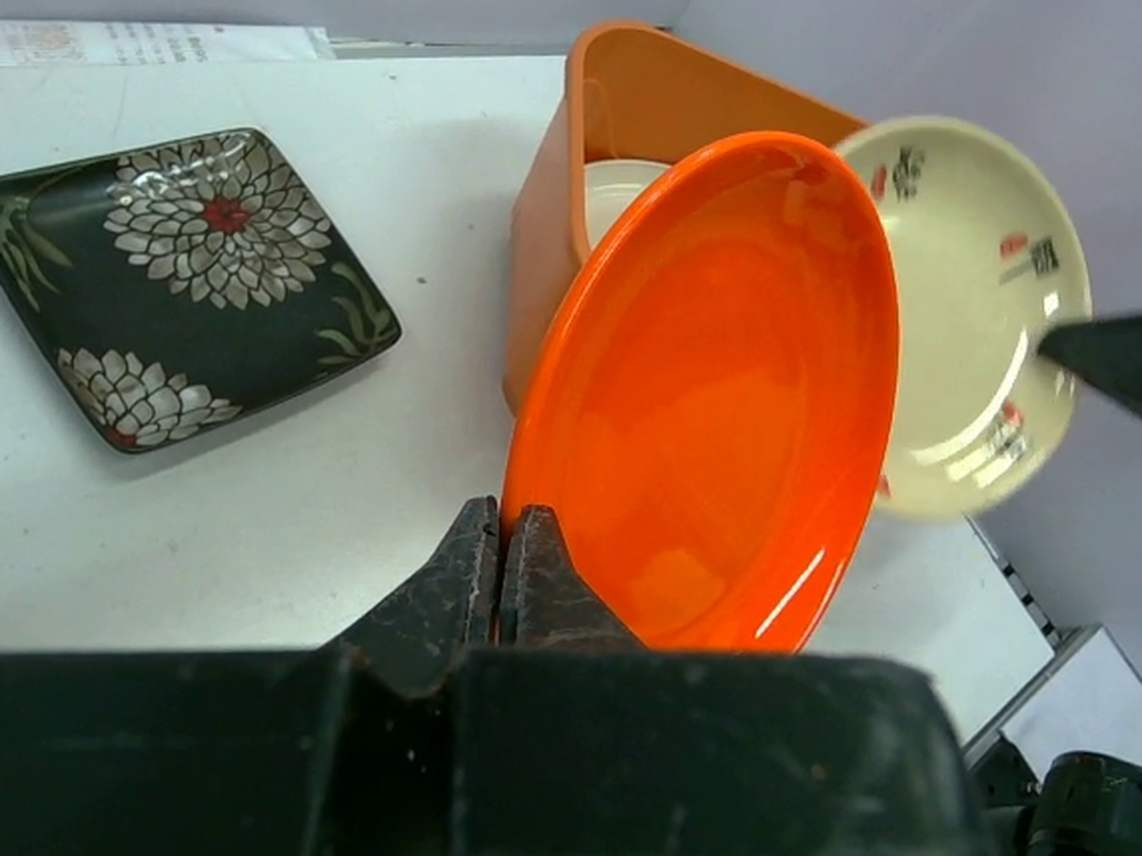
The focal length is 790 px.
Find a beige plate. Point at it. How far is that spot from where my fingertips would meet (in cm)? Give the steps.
Where the fingertips would meet: pixel (513, 523), depth ≈ 14.9 cm
Beige plate: pixel (989, 258), depth ≈ 31.7 cm
Ahead = object depth − fingertip depth = 31.7 − 14.9 = 16.8 cm
Right of the fingertips ≈ 18.8 cm
Down from the fingertips ≈ -8.9 cm
Distance = √(ahead² + right² + down²) = √(16.8² + 18.8² + (-8.9)²) = 26.7 cm
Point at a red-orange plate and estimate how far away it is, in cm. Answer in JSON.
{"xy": [701, 437], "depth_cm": 20.2}
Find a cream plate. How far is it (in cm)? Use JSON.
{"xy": [611, 182], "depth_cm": 60.5}
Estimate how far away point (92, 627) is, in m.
0.388
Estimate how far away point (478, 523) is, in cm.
12.9
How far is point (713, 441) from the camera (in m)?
0.206
